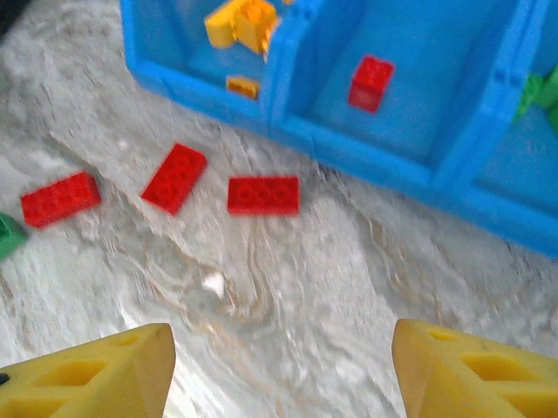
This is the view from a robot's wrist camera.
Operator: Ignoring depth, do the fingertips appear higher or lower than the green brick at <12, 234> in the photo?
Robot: lower
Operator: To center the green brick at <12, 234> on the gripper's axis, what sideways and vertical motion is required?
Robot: left by 9.6 inches / down by 3.1 inches
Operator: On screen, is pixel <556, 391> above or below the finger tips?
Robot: below
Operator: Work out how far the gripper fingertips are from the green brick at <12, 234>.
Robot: 12.7 inches
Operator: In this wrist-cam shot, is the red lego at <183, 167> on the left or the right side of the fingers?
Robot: left
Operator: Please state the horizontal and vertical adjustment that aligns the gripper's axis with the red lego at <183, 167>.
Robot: left by 3.6 inches / down by 1.1 inches
